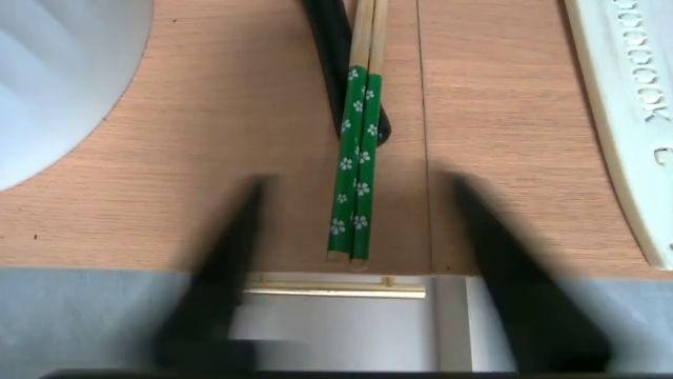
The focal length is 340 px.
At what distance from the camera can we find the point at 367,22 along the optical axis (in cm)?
15.5

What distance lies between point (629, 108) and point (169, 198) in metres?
0.191

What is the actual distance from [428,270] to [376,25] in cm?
10.9

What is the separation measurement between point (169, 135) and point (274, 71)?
0.054 metres

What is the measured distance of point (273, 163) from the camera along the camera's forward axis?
0.464ft

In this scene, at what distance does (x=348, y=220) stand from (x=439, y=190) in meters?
0.039

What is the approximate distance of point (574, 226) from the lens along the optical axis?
130mm

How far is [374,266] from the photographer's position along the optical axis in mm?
129

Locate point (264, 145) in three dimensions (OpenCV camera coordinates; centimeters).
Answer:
(-3.0, -1.8, 14.4)

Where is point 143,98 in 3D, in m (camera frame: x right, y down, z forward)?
(-0.087, -0.041, 0.154)

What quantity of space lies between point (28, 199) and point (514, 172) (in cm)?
19.8

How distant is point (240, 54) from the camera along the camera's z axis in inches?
6.31

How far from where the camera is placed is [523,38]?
0.507 ft

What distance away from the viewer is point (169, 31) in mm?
166

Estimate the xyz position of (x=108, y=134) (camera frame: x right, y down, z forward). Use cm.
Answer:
(-9.9, -2.4, 14.9)

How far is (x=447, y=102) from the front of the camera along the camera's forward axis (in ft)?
0.478

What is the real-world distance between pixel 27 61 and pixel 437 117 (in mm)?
156

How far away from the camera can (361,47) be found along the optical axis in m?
0.149
